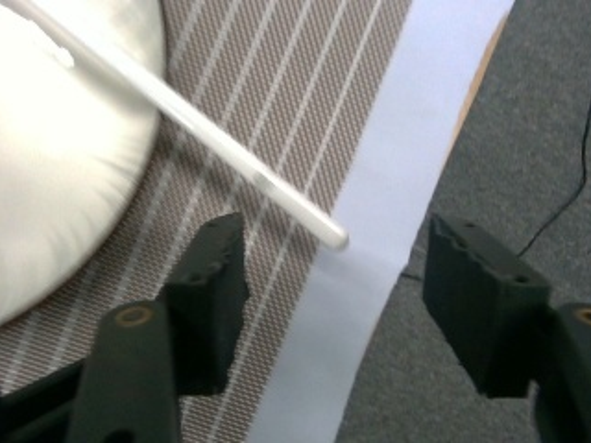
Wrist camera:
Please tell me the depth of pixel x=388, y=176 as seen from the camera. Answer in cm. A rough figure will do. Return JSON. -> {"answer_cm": 16}
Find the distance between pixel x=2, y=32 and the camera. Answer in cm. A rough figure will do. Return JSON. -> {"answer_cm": 14}
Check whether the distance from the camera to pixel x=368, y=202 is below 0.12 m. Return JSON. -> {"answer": false}
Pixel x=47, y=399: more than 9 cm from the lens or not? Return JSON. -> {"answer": false}
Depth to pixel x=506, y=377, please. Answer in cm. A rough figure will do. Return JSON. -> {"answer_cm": 7}
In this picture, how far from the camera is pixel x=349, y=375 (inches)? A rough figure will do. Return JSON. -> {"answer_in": 6}
